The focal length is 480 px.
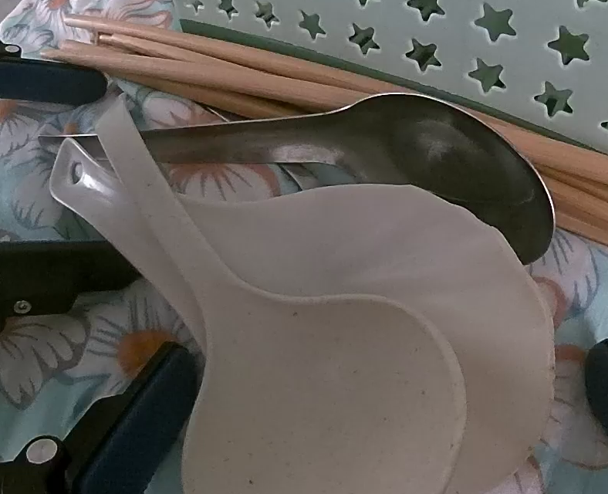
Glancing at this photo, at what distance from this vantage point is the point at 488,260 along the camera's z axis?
0.104 metres

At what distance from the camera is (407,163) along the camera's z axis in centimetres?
13.8

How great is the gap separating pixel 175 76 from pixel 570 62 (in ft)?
0.503

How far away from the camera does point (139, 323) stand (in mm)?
147

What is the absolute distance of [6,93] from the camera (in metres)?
0.204

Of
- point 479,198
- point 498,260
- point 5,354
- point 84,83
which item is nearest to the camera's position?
point 498,260

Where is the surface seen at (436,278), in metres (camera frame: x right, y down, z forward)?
(0.030, 0.007, 0.104)

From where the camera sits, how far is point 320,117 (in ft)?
0.506

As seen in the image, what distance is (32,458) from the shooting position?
77mm

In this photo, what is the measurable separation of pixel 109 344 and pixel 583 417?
0.473 feet

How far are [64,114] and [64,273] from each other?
11.4 cm

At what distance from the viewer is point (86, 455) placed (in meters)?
0.079

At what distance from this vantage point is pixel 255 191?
0.163m

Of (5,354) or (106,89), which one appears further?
(106,89)

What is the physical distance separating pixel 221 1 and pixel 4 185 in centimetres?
13.3

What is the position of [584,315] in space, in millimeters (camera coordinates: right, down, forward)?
(82, 22, 124)

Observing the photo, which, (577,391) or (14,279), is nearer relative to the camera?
(577,391)

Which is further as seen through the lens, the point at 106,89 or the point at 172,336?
the point at 106,89

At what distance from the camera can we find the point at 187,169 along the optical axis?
0.572ft

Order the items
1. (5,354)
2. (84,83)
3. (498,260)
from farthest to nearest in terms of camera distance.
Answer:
(84,83)
(5,354)
(498,260)

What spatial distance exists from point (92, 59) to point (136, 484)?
196 mm

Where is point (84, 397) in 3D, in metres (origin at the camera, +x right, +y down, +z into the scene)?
(-0.072, 0.048, 0.137)

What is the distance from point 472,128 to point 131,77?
6.35 inches
